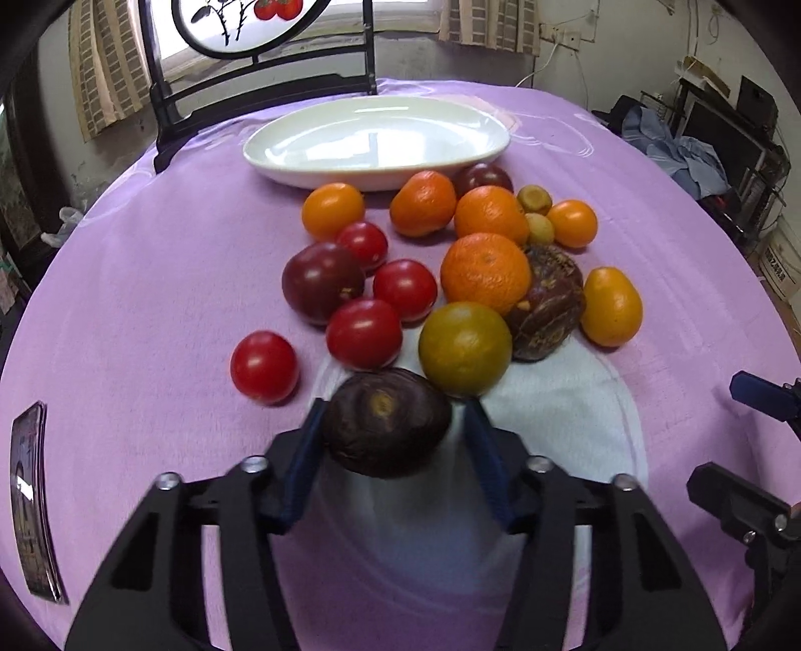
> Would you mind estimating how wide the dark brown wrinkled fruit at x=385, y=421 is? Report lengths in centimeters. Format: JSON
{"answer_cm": 4.1}
